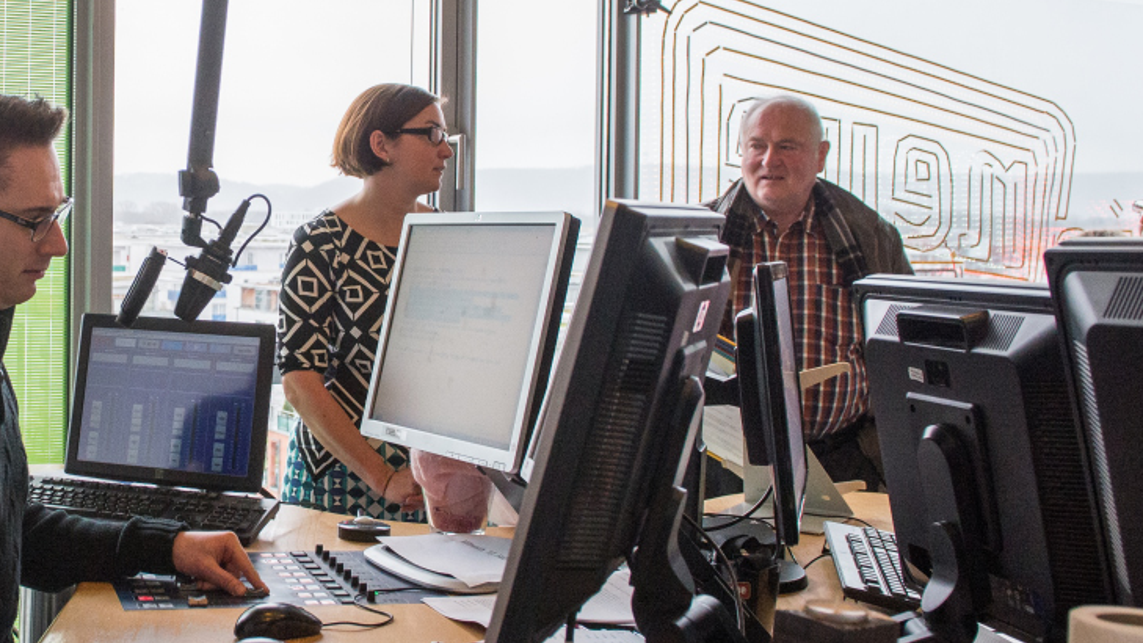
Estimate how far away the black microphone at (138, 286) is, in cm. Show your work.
Edge pixels: (161, 250), (121, 325)
Real size across the line of sight ≈ 16.0 cm
Size in pixels = √((161 - 121)² + (325 - 250)²) = 85 px
Focal length ≈ 1250 px
Distance from the camera = focal length · real size / size in pixels = 1250 · 16.0 / 85 = 235.3 cm
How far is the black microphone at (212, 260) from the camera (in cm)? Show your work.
Edge pixels: (248, 199), (184, 320)
Real size across the line of sight ≈ 25.3 cm
Size in pixels = √((248 - 184)² + (320 - 199)²) = 137 px
Distance from the camera = focal length · real size / size in pixels = 1250 · 25.3 / 137 = 230.8 cm
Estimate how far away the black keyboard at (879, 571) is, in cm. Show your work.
Edge pixels: (826, 523), (918, 605)
Real size across the line of sight ≈ 19.4 cm
Size in pixels = √((918 - 826)² + (605 - 523)²) = 123 px
Distance from the camera = focal length · real size / size in pixels = 1250 · 19.4 / 123 = 197.2 cm
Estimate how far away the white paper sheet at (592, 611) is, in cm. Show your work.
Edge pixels: (424, 599), (630, 599)
Real size across the line of sight ≈ 28.8 cm
Size in pixels = 630 - 424 = 206 px
Distance from the camera = focal length · real size / size in pixels = 1250 · 28.8 / 206 = 174.8 cm
